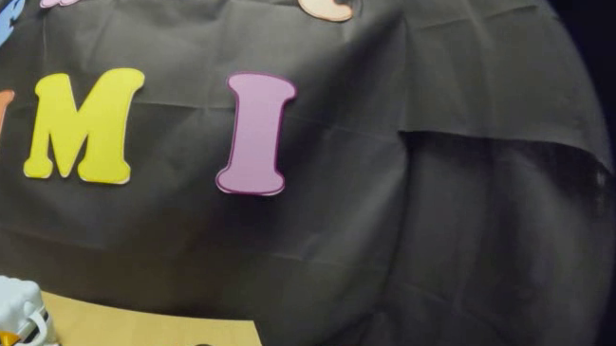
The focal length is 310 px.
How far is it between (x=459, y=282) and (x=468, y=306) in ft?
0.26

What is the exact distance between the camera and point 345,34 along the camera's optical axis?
0.82 m

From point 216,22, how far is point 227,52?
12.8cm

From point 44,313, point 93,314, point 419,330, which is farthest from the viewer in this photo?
point 419,330

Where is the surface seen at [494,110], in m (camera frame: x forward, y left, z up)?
(0.650, -0.489, 0.204)

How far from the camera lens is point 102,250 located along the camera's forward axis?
587 mm

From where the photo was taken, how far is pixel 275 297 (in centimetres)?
74.9

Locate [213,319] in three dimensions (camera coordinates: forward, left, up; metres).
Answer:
(0.686, 0.248, -0.449)

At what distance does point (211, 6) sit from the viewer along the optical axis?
70.6 cm

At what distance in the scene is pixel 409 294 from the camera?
800 millimetres

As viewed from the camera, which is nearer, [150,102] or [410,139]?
[150,102]

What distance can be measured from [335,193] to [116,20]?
84.9 centimetres

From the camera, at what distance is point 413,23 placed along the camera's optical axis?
0.90 metres

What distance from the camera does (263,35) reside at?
744 millimetres

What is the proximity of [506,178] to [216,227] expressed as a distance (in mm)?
749

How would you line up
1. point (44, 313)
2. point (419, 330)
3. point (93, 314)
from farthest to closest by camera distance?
point (419, 330), point (93, 314), point (44, 313)

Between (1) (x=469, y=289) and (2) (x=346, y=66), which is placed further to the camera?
(2) (x=346, y=66)

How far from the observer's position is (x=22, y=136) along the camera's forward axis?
54.0cm

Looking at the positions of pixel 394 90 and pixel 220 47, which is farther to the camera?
pixel 394 90

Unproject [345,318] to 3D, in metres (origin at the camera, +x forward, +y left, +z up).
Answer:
(0.835, -0.137, -0.508)

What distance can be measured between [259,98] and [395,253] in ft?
2.14

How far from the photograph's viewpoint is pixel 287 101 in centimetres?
73.5

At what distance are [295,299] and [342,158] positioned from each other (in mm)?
464
